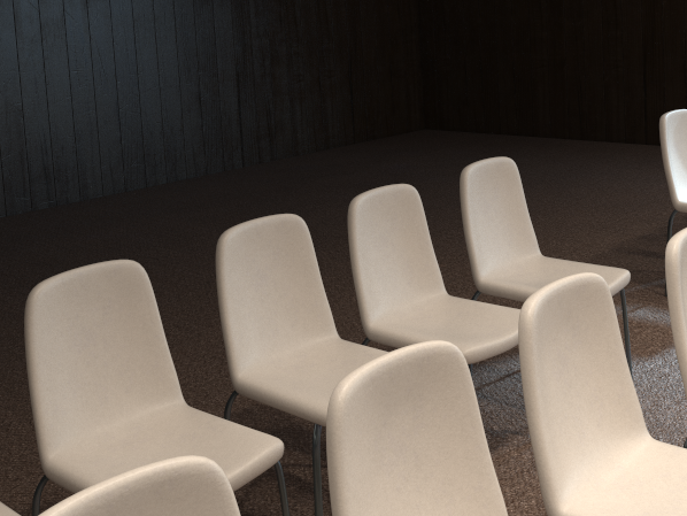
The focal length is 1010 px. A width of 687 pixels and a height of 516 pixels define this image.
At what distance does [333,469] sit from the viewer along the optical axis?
6.07 feet

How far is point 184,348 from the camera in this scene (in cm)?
480

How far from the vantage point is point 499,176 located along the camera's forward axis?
4.04 m

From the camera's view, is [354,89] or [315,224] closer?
[315,224]

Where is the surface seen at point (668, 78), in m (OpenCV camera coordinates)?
(3.01, -1.64, 9.09)

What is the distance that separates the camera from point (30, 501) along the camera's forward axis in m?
3.49

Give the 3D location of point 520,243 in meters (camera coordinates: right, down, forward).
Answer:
(0.72, -0.06, 4.10)

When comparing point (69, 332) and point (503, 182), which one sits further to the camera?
point (503, 182)

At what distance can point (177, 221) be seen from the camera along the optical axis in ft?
24.5

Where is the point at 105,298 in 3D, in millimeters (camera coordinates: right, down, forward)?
(-645, 103, 2814)

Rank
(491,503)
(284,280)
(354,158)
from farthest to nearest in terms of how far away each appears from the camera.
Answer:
(354,158)
(284,280)
(491,503)

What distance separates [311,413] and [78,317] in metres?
0.68

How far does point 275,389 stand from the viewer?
9.80 feet

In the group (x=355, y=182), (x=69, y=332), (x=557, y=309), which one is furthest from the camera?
(x=355, y=182)

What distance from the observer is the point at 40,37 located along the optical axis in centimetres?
797

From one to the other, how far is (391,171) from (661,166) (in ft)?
7.58

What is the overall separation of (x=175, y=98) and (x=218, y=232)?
7.80 ft

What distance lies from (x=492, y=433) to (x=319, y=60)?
6938 mm

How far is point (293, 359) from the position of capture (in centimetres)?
324

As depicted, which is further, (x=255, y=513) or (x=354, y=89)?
(x=354, y=89)

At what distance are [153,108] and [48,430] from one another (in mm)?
6461

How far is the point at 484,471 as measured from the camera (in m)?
2.10

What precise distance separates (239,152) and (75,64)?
6.22ft
